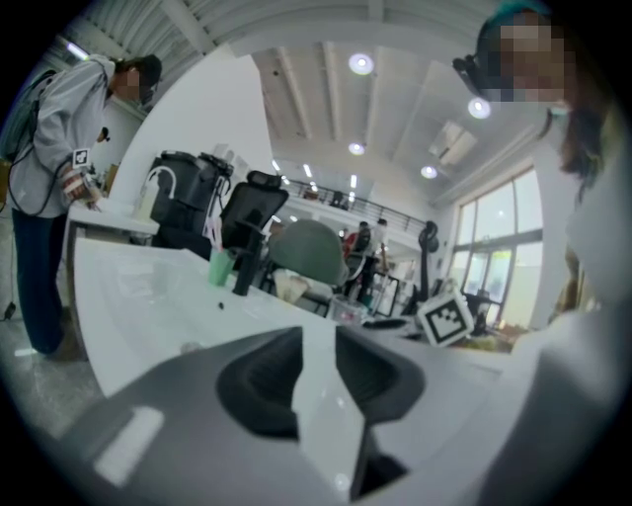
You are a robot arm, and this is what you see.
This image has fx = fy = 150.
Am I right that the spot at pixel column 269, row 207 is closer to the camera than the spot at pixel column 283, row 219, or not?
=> yes
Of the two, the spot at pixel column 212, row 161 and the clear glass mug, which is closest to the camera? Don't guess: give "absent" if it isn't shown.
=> absent
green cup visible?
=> yes
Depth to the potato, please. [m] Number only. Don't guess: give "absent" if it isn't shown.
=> absent
